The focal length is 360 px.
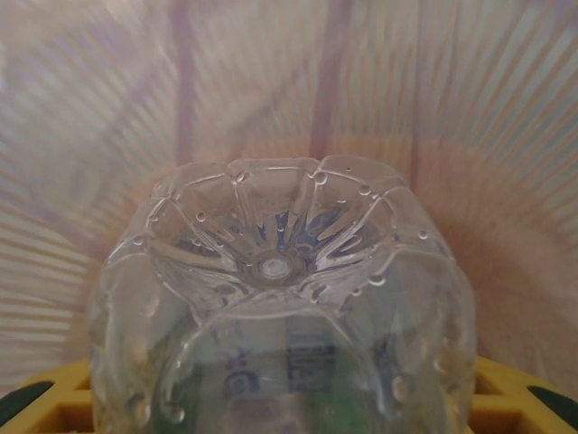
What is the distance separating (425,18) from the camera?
0.369ft

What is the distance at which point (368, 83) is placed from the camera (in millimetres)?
141

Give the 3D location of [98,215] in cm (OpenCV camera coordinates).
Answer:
(-9.3, 0.0, 17.5)

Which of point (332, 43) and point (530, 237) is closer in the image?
point (332, 43)

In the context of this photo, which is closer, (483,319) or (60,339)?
(60,339)

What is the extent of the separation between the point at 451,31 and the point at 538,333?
0.482 ft

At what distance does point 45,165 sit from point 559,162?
0.199m

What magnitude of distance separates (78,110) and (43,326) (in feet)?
0.307

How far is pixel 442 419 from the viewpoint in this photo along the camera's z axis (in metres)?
0.055

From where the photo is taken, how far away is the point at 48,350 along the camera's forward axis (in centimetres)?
15.5

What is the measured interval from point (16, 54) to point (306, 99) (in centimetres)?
10.2

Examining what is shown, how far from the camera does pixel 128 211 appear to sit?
7.51 inches

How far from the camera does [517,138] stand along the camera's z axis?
142mm

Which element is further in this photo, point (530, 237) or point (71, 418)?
point (530, 237)

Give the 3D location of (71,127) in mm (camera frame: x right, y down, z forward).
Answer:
(-85, -34, 139)

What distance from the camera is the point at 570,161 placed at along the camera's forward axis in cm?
12.8

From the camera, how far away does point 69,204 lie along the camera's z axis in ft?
0.517
